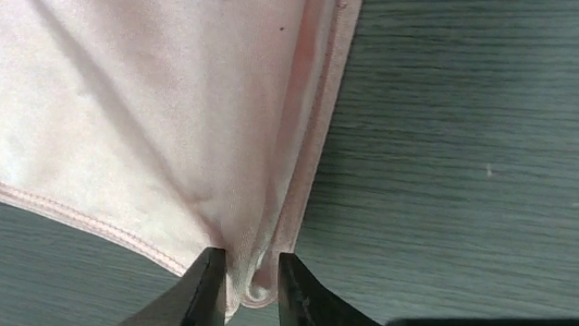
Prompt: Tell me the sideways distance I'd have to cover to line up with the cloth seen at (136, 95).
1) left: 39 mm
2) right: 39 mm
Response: 1)

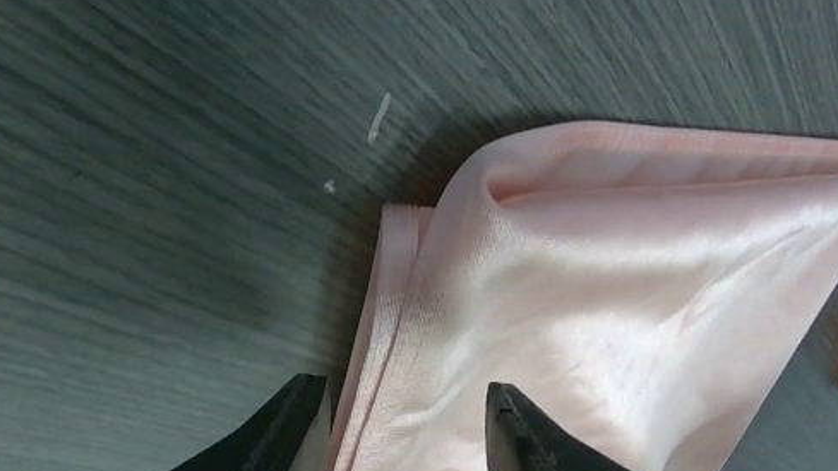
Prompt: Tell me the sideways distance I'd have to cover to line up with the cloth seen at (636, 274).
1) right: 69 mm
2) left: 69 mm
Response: 1)

